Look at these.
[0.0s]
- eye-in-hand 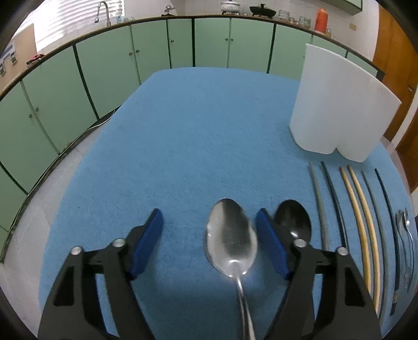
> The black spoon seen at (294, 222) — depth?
101 millimetres
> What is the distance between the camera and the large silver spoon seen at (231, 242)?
97 millimetres
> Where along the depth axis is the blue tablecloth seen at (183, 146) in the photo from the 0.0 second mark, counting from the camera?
170 millimetres
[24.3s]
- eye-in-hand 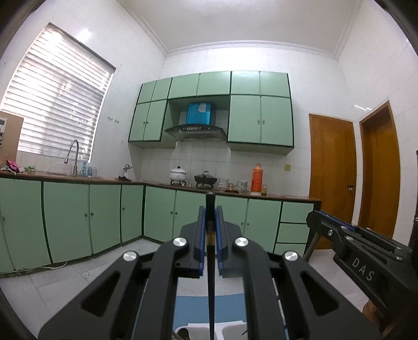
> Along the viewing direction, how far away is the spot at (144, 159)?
2680 millimetres
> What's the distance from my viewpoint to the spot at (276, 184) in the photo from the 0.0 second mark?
142 millimetres
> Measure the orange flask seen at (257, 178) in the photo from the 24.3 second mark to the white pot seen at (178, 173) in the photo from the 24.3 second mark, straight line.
1010 millimetres
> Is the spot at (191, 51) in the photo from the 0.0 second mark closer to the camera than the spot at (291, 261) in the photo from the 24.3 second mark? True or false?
False
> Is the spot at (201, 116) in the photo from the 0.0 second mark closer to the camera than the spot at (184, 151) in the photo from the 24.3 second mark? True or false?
True
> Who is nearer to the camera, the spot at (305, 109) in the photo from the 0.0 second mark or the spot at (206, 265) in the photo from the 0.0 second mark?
The spot at (206, 265) in the photo from the 0.0 second mark
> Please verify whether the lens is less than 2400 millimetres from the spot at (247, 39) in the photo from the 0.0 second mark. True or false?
True
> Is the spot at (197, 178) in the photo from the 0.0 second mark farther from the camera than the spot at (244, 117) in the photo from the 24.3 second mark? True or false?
False
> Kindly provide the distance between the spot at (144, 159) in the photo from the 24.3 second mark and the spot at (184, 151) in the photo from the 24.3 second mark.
786 millimetres
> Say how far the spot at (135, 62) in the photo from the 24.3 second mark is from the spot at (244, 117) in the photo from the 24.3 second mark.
2104 millimetres
